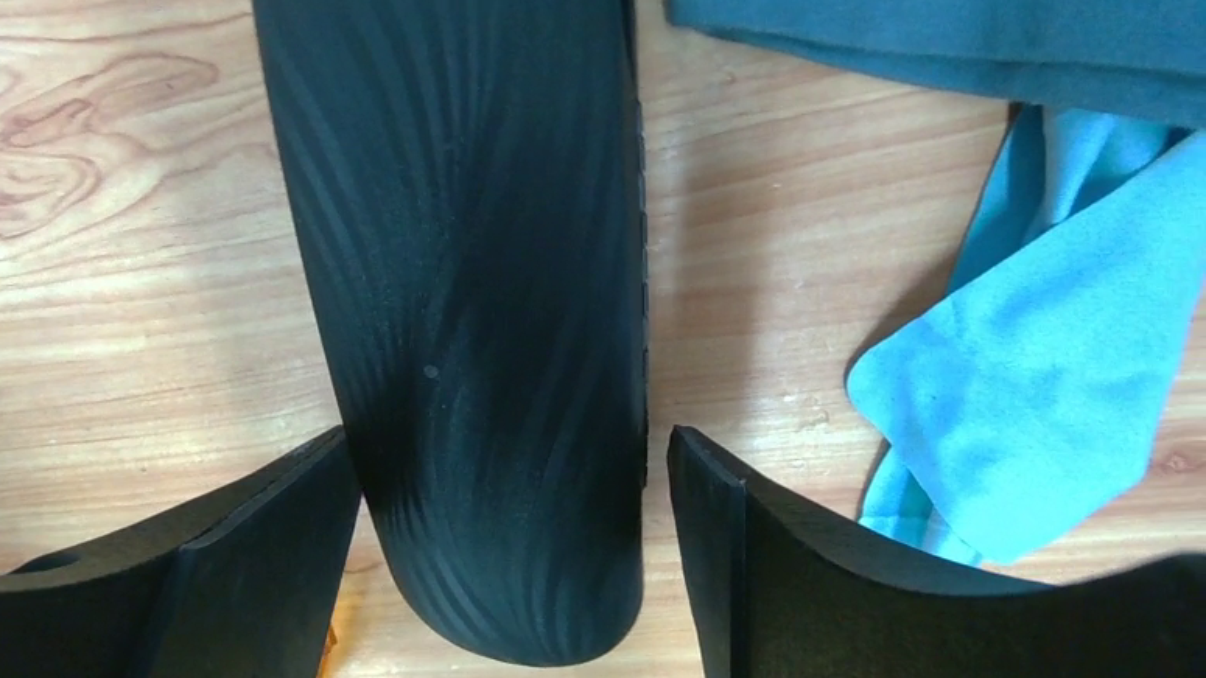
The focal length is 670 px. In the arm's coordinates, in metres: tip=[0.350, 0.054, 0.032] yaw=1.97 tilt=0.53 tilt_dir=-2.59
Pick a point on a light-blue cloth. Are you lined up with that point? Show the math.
Light-blue cloth: at (1010, 392)
Where the gripper would land: (513, 444)
Gap right in the image ≈ 0.102 m
Gap up in the image ≈ 0.017 m
Image right, in the arm's axes = (cos(yaw), sin(yaw)) = (cos(1.97), sin(1.97)) = (-0.389, 0.921)
Image up, in the arm's axes = (-sin(yaw), cos(yaw)) = (-0.921, -0.389)
Move = gap right * image right + gap up * image up = 0.102 * (-0.389, 0.921) + 0.017 * (-0.921, -0.389) = (-0.055, 0.087) m
Goal = tip + move = (0.350, 0.054) + (-0.055, 0.087) = (0.295, 0.141) m
Distance to move = sqrt((-0.055)^2 + 0.087^2) = 0.103 m
Lined up (within 0.02 m)? 0.103 >= 0.02, so no
